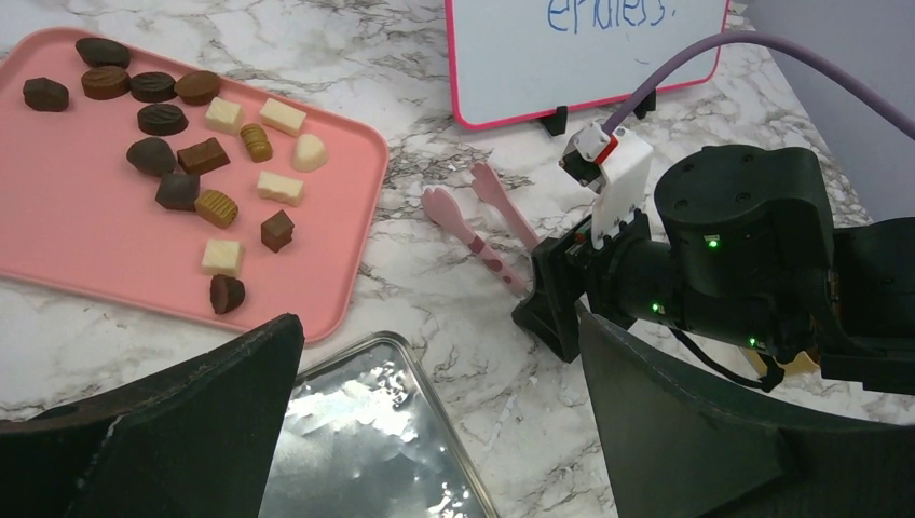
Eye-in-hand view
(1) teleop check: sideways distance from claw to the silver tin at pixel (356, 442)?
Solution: Seen from the wrist camera, the silver tin at pixel (356, 442) is offset from the fingertips by 0.069 meters left.
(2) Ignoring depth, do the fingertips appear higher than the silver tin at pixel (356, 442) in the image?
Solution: Yes.
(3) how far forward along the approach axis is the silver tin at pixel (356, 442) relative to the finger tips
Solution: The remaining forward travel before the fingers are even with the silver tin at pixel (356, 442) is 0.038 meters.
